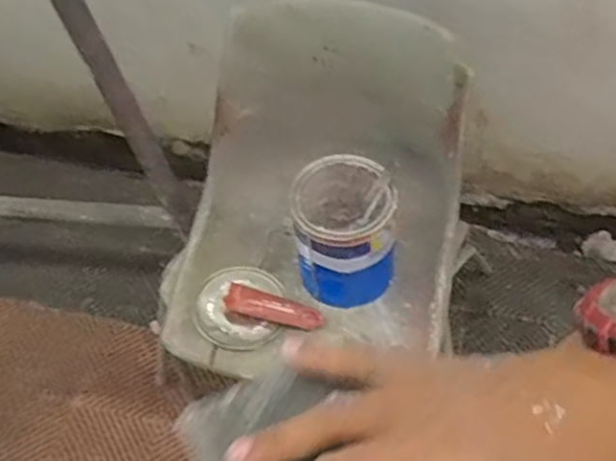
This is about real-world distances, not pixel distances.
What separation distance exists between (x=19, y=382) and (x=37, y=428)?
120mm

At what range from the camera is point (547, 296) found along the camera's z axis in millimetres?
1622

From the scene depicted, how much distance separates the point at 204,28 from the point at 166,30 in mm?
97

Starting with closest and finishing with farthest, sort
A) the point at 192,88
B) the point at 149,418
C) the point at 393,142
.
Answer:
the point at 393,142
the point at 149,418
the point at 192,88

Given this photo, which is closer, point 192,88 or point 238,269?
point 238,269

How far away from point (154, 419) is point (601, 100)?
3.910 feet

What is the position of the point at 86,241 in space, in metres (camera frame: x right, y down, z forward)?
(-0.557, 0.028, 1.786)

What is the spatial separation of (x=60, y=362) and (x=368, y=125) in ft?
3.004

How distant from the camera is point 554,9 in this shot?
1.328 m

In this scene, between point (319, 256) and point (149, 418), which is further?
point (149, 418)

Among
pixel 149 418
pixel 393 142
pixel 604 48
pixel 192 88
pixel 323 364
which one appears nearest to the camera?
pixel 323 364

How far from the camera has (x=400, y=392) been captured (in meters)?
0.298

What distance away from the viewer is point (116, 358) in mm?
1583

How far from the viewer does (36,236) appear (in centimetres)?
178.8

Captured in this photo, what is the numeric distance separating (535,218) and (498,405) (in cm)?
168.2

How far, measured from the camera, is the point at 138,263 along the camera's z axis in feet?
5.640

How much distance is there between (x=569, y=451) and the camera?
0.901 feet

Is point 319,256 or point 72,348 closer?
point 319,256

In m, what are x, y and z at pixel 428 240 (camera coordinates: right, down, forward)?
(0.208, 0.017, 1.187)

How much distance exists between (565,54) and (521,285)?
1.804 feet

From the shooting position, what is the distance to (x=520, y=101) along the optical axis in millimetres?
1541

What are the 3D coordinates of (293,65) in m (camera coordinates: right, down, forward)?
(-0.023, -0.265, 1.116)

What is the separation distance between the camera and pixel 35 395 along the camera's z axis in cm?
157.5
